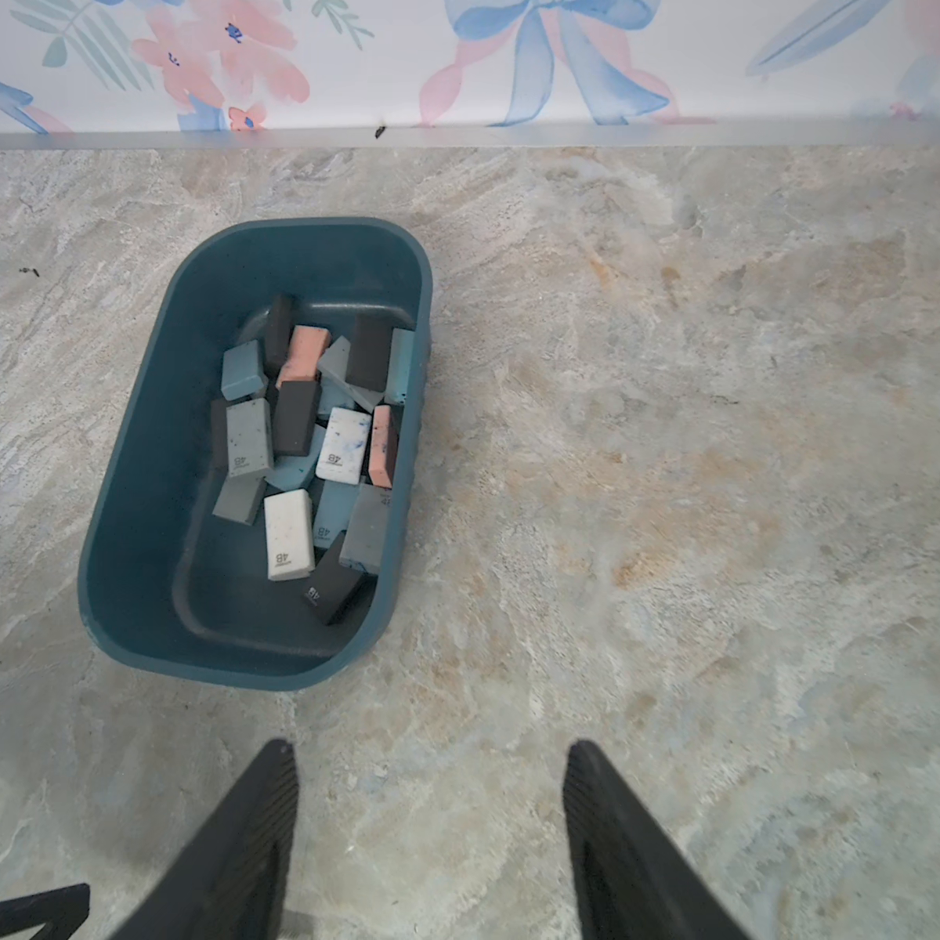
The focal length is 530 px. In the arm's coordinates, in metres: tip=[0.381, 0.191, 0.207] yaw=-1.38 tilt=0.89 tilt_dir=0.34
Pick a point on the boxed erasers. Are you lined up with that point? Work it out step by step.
Boxed erasers: pixel (290, 532)
Going straight down, the gripper lands at: (500, 736)
Error right in the image ≈ -0.113 m
Error up in the image ≈ 0.096 m
Image right, in the arm's axes = (cos(yaw), sin(yaw)) = (cos(-1.38), sin(-1.38)) = (0.190, -0.982)
Image up, in the arm's axes = (-sin(yaw), cos(yaw)) = (0.982, 0.190)
Move = error right × image right + error up × image up = -0.113 × (0.190, -0.982) + 0.096 × (0.982, 0.190) = (0.073, 0.129) m
New position = tip + move = (0.381, 0.191) + (0.073, 0.129) = (0.454, 0.320) m
Distance to move = √(0.073² + 0.129²) = 0.148 m
Lined up (within 0.02 m)? 0.148 ≥ 0.02, so no
